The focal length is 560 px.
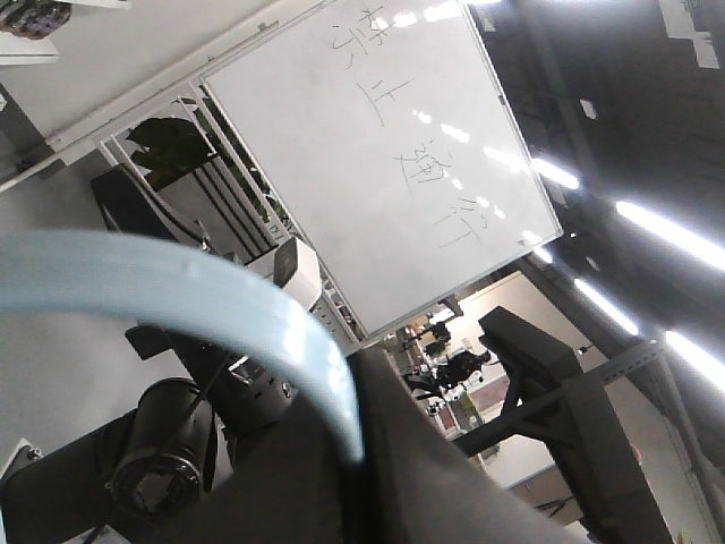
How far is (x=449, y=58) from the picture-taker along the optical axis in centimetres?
186.1

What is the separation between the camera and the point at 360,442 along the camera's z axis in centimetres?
8.9

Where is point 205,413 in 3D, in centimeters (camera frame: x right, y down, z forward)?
(-11.8, 13.4, 46.2)

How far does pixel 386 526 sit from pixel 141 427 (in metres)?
0.420

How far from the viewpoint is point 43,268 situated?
66 millimetres

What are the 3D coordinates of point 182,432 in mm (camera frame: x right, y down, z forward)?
(-127, 139, 429)

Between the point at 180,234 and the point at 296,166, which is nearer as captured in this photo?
the point at 180,234

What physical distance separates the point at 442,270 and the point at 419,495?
6.951 feet

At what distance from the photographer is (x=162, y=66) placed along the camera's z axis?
211.4 cm

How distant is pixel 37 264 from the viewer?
0.216 ft

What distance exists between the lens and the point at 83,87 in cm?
212.1

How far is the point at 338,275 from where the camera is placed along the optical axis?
2.133m

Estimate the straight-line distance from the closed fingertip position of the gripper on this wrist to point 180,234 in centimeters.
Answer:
27.6

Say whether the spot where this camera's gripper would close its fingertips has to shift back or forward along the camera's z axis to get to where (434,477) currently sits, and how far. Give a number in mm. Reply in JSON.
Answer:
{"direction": "back", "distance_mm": 49}

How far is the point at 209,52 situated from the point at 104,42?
0.377m

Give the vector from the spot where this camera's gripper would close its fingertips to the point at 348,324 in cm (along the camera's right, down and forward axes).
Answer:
(-0.4, 26.7, 209.8)

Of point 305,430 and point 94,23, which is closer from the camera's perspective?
point 305,430

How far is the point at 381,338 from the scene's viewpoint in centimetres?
224.4

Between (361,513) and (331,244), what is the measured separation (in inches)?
78.62

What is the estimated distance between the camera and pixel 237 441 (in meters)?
0.415

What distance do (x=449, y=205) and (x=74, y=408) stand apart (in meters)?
1.393

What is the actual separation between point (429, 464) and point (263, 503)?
0.023 meters

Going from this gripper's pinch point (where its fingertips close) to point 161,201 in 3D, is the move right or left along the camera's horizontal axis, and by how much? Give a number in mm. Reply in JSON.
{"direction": "left", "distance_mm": 126}

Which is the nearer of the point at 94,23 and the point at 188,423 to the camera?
the point at 188,423

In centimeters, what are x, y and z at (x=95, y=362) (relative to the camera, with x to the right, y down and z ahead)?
(-84.0, 37.1, 186.6)

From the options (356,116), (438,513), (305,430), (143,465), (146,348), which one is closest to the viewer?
(438,513)

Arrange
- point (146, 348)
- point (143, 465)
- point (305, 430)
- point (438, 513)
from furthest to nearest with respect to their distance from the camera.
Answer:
1. point (143, 465)
2. point (146, 348)
3. point (305, 430)
4. point (438, 513)
